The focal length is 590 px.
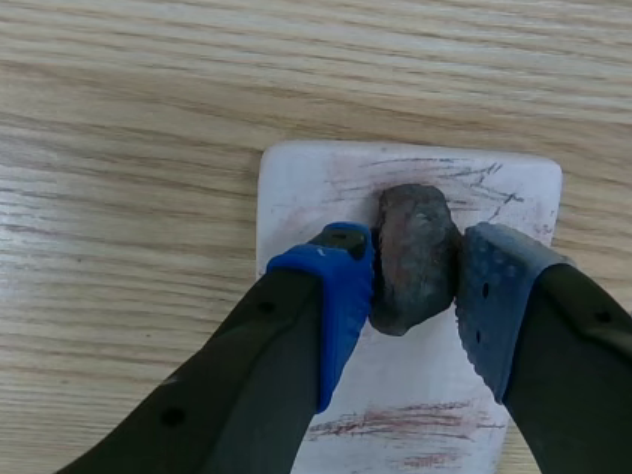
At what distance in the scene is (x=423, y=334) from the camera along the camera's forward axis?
12.8cm

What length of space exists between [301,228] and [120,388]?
0.210ft

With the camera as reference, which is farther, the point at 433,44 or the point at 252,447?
the point at 433,44

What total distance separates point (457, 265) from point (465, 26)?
5.2 cm

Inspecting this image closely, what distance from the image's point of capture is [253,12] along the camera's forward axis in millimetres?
111

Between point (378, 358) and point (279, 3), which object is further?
point (378, 358)

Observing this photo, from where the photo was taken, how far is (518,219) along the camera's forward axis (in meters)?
0.12

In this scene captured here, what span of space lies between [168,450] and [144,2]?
81 millimetres

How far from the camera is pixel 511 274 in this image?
0.356ft

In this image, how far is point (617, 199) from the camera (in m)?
0.12

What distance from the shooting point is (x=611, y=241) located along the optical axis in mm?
129

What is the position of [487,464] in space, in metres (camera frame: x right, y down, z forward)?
(0.042, 0.056, 0.141)

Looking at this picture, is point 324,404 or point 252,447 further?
point 324,404

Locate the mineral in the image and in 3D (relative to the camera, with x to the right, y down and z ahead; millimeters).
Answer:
(412, 247), at (22, 2, 130)

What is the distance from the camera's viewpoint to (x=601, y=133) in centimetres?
11.9

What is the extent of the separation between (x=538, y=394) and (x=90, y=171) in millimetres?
99

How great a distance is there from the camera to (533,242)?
0.394ft

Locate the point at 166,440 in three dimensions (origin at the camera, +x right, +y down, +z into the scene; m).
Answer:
(-0.018, 0.025, 0.072)
